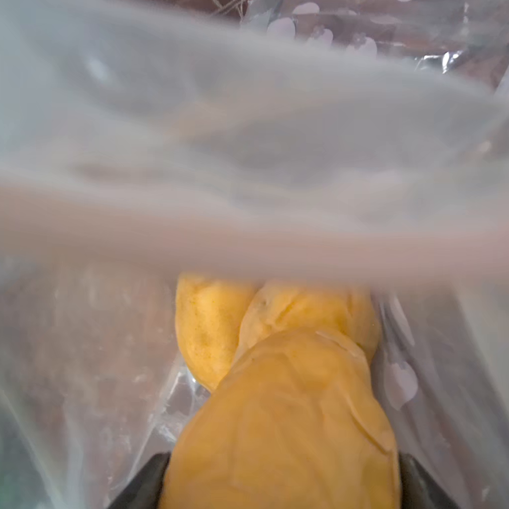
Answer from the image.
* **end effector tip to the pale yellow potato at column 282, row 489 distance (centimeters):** 3.0
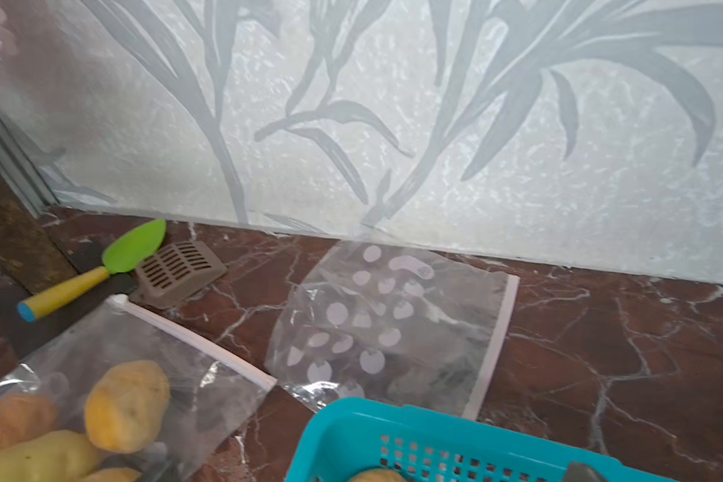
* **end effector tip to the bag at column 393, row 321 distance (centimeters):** 35.0
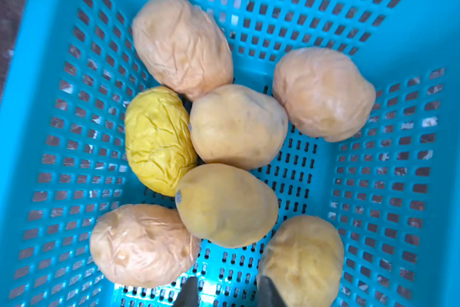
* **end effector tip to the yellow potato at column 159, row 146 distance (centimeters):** 10.7
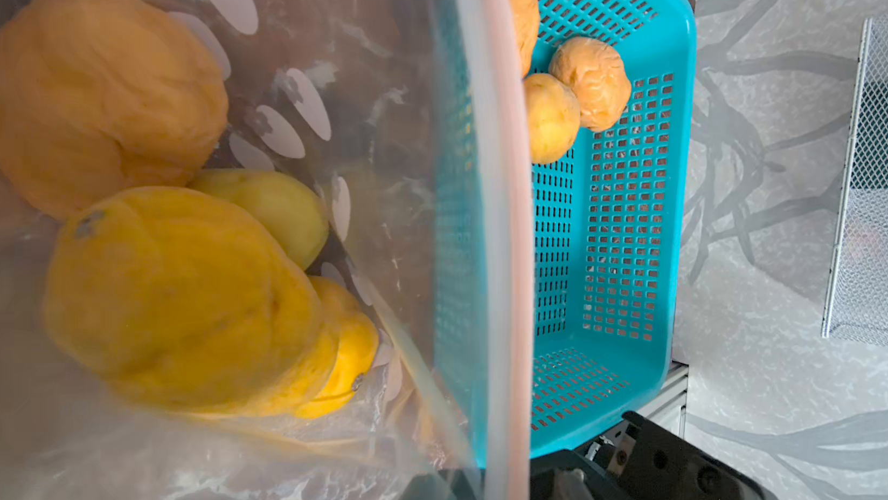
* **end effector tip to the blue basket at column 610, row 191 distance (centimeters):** 35.7
